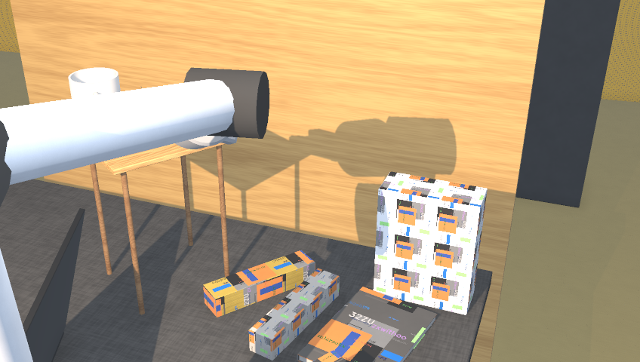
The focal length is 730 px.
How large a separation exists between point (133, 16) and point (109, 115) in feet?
3.38

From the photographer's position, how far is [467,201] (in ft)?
3.58

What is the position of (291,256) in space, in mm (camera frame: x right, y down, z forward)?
(-48, 128, 1247)

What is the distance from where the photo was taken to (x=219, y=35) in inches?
57.72

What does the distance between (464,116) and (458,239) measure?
0.33 meters

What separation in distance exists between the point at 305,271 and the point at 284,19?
494 mm

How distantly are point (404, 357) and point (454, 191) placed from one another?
25.9 centimetres

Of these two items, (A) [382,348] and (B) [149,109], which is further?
(A) [382,348]

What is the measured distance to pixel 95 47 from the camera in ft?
5.20

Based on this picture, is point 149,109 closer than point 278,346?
Yes

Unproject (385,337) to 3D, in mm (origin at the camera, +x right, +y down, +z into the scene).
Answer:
(98, 236, 1100)

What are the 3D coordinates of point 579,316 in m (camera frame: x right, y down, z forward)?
(0.857, 0.448, 2.416)

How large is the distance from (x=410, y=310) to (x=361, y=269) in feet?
0.49

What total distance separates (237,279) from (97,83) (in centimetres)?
37.7

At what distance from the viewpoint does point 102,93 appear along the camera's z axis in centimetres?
107.3

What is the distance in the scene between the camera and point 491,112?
1.34 meters

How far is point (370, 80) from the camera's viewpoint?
1396 mm

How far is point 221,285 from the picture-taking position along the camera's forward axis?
117.1 cm

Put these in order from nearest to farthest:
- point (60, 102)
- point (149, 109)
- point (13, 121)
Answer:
point (13, 121) < point (60, 102) < point (149, 109)

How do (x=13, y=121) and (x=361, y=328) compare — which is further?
(x=361, y=328)

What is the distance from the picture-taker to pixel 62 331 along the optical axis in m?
1.10

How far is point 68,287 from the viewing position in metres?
1.05

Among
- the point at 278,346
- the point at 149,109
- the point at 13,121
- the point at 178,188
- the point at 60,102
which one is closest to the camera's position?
the point at 13,121
